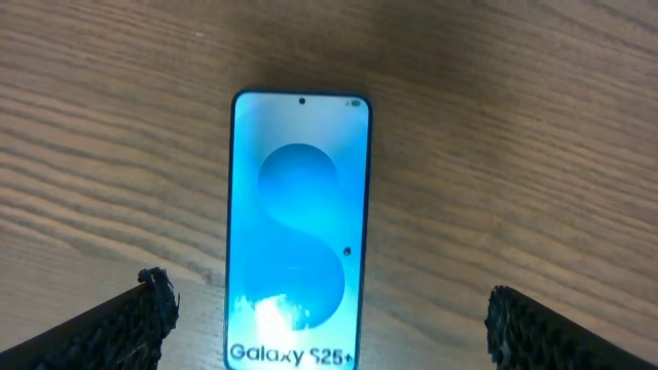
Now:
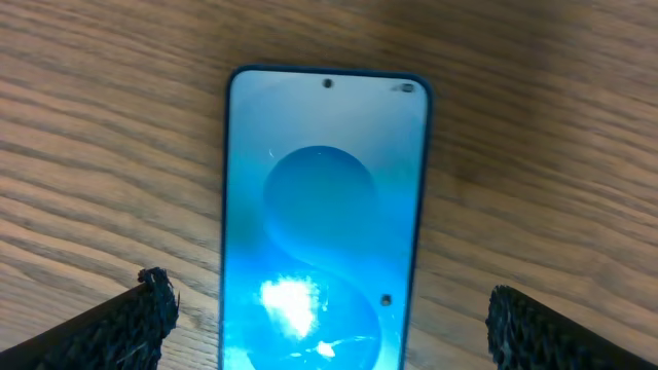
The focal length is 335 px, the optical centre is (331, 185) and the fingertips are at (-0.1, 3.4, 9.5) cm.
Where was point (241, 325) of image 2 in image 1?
[242, 278]
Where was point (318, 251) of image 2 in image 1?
[299, 218]
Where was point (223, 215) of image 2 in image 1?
[229, 196]
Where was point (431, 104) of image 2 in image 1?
[371, 114]
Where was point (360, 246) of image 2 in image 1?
[327, 213]
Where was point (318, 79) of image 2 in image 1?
[295, 98]
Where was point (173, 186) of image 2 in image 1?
[191, 176]
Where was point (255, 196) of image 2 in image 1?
[253, 181]
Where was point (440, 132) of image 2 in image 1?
[380, 133]
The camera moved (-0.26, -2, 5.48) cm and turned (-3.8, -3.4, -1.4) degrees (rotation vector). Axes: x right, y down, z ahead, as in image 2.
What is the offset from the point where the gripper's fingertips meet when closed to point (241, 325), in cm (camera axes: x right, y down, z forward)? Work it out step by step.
Match in image 1: (242, 278)
Lens distortion: small
With the camera's turn undone = (242, 278) rotated by (3.8, 3.4, 1.4) degrees = (262, 251)
Disparity in y = 251 − 325 = -74 px
Pixels from centre = 251 − 185 = 66 px
Depth = (focal length × move down − pixels from centre × move ahead) ÷ disparity = (335 × (-2) − 66 × 5.48) ÷ (-74) = (-670 − 361.68) ÷ (-74) = -1031.68 ÷ (-74) = 13.9 cm
Right of the camera = (x − centre x) × depth ÷ focal length = (241 − 331) × 13.9 ÷ 335 = -3.7 cm
Down from the camera = (y − centre y) × depth ÷ focal length = (325 − 185) × 13.9 ÷ 335 = 5.8 cm
From the fingertips = (right, down, depth) − fingertips = (-3.7, 5.8, 13.9) − (-0.1, 3.4, 9.5) = (-3.6, 2.4, 4.4) cm
Would the fingertips close on that exact spot? no
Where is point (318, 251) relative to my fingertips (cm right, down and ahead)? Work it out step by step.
Match in image 1: (299, 218)
Lens distortion: small
With the camera's turn undone = (299, 218) rotated by (3.8, 3.4, 1.4) degrees = (319, 195)
Disparity in y = 195 − 251 = -56 px
Pixels from centre = 195 − 185 = 10 px
Depth = (focal length × move down − pixels from centre × move ahead) ÷ disparity = (335 × (-2) − 10 × 5.48) ÷ (-56) = (-670 − 54.8) ÷ (-56) = -724.8 ÷ (-56) = 12.9 cm
Right of the camera = (x − centre x) × depth ÷ focal length = (318 − 331) × 12.9 ÷ 335 = -0.5 cm
Down from the camera = (y − centre y) × depth ÷ focal length = (251 − 185) × 12.9 ÷ 335 = 2.5 cm
From the fingertips = (right, down, depth) − fingertips = (-0.5, 2.5, 12.9) − (-0.1, 3.4, 9.5) = (-0.4, -0.9, 3.4) cm
Would the fingertips close on that exact spot? no
